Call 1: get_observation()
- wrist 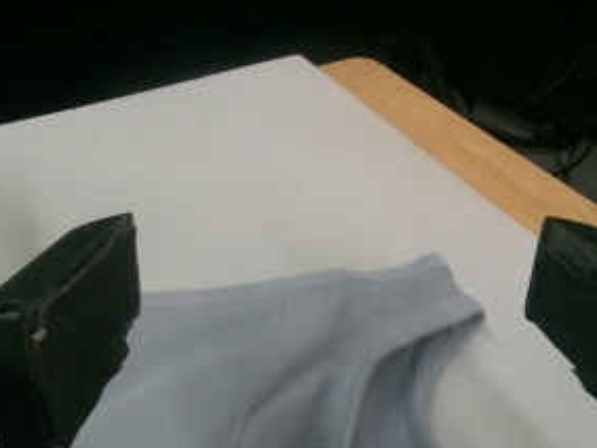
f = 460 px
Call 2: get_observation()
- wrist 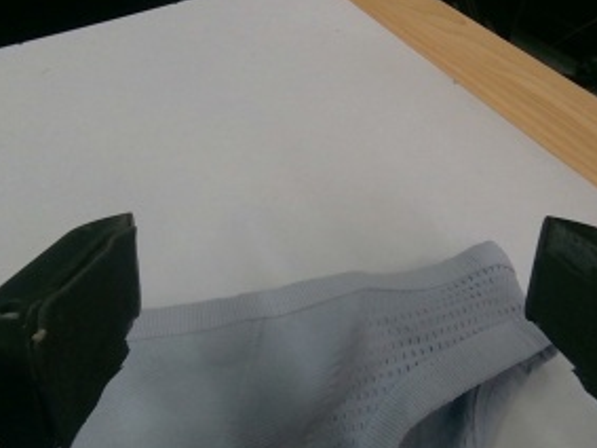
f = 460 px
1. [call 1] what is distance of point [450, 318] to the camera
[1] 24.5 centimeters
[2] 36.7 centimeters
[1] 24.5 centimeters
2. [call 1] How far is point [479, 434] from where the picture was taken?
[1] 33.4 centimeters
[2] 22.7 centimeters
[2] 22.7 centimeters
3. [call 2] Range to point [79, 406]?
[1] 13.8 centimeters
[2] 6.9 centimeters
[2] 6.9 centimeters
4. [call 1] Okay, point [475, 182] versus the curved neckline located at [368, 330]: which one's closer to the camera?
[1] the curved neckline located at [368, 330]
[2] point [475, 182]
[1] the curved neckline located at [368, 330]
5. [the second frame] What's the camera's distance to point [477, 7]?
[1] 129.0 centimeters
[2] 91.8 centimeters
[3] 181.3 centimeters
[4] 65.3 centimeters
[1] 129.0 centimeters
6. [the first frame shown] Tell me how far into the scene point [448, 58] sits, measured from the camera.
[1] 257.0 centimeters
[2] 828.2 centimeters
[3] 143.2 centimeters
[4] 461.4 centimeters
[3] 143.2 centimeters
